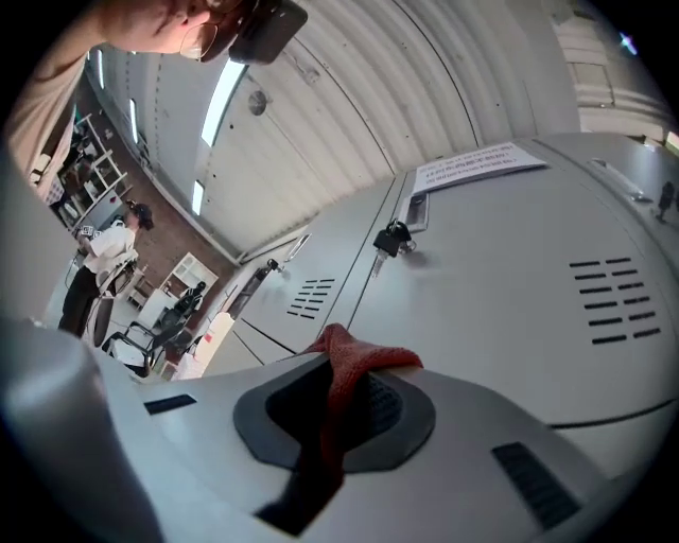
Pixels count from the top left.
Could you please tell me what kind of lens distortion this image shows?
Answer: The image has a strong fisheye distortion, with curved lines and dark corners.
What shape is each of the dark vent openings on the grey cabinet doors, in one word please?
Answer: Slots
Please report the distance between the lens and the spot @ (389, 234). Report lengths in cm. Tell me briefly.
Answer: Looks like 13.6 cm.
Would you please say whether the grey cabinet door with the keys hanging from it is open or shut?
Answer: The cabinet door is shut.
